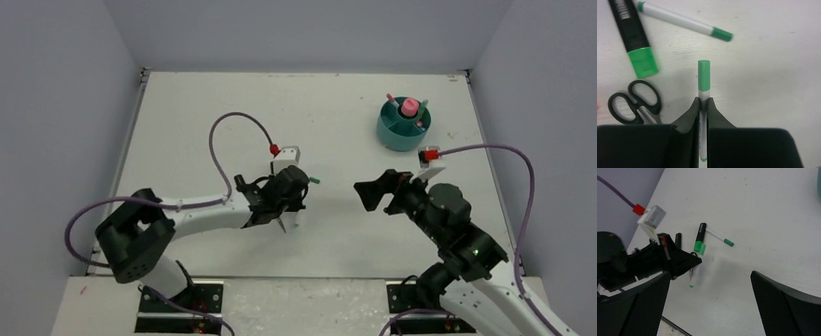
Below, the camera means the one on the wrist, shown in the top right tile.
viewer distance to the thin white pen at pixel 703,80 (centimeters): 13.2
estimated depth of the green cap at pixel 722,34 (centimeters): 18.5
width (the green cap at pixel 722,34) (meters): 0.012
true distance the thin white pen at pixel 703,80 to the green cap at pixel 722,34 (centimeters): 8.6
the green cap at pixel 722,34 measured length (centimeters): 2.8
